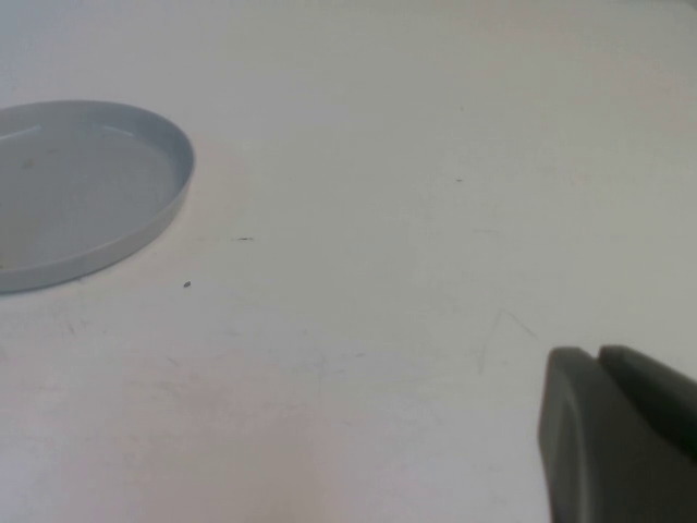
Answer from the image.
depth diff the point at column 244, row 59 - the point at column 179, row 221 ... 162 mm
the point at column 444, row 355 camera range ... 289 mm
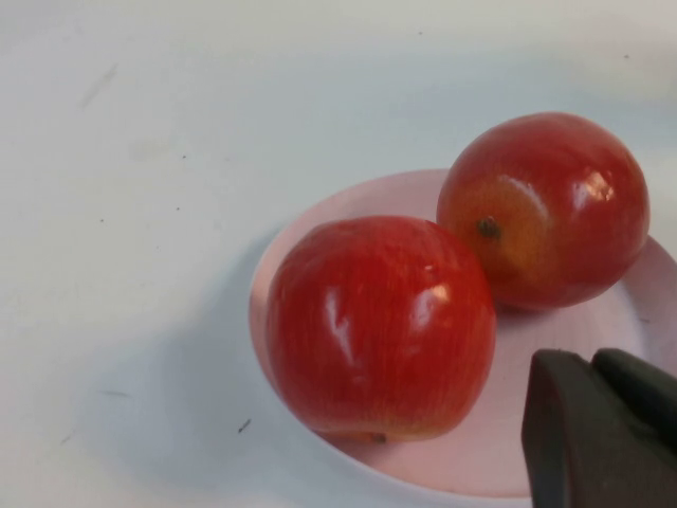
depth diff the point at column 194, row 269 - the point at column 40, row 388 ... 50 mm
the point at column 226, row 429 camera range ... 250 mm
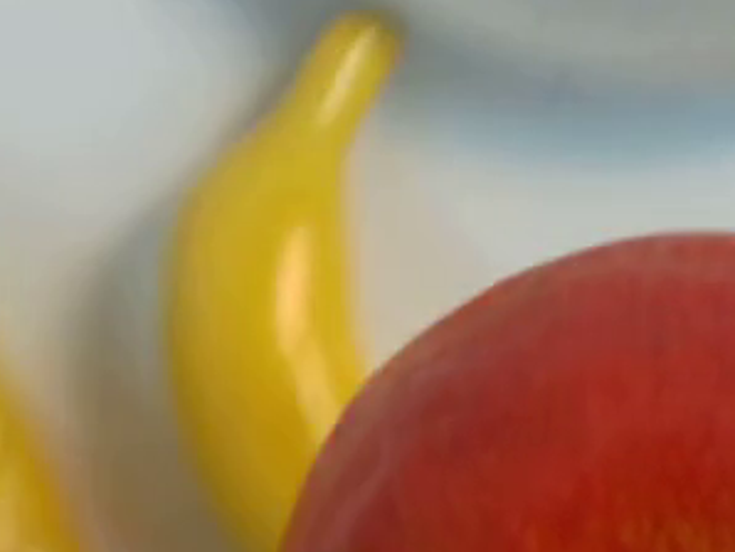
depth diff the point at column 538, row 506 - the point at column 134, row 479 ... -169 mm
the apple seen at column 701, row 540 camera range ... 99 mm
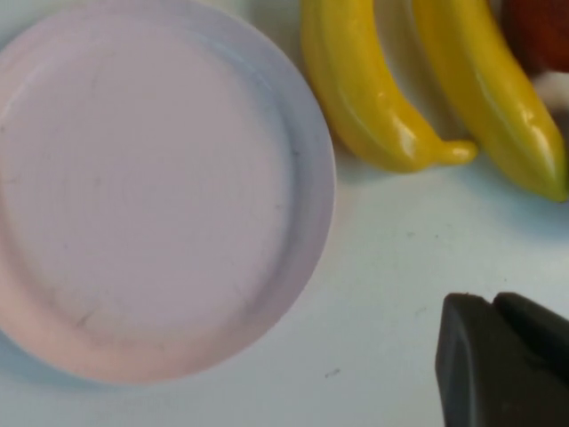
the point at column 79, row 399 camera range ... 272 mm
